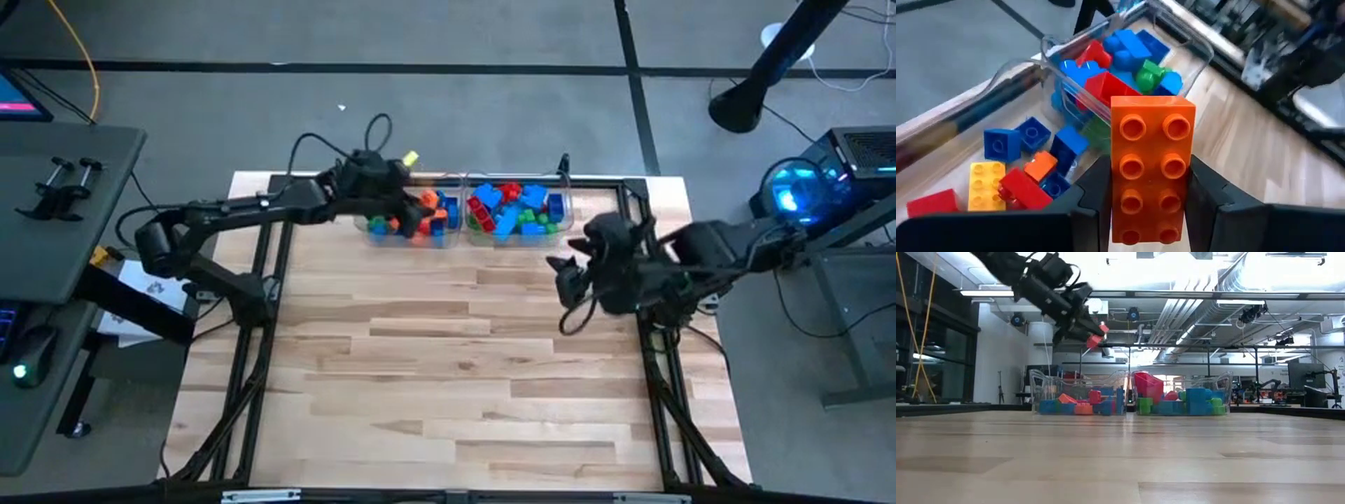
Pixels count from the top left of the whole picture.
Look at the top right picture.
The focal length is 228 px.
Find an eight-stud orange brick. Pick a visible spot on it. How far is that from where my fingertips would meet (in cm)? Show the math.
Where the fingertips would meet: at (1142, 167), depth ≈ 11.0 cm
Eight-stud orange brick: at (1150, 168), depth ≈ 8.8 cm
Ahead = object depth - fingertip depth = 8.8 - 11.0 = -2.2 cm
Right of the fingertips ≈ 0.1 cm
Down from the fingertips ≈ -0.3 cm
Total distance = √(ahead² + right² + down²) = √((-2.2)² + 0.1² + (-0.3)²) = 2.2 cm
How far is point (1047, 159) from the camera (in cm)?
23.8
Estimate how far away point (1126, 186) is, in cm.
8.9
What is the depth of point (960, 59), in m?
1.307
